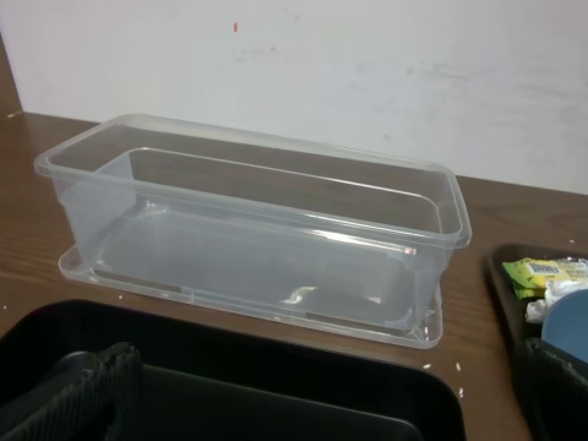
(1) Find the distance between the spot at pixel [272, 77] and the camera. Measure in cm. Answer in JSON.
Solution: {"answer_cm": 56.8}
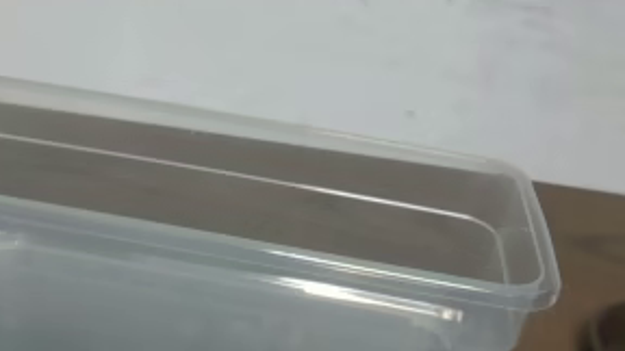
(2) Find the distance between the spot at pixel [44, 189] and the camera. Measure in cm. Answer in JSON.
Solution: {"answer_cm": 40.7}
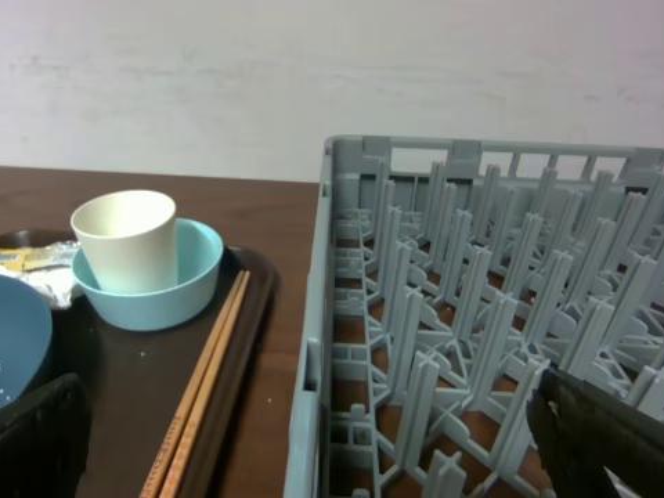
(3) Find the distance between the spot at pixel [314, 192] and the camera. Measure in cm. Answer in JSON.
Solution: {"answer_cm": 58.4}
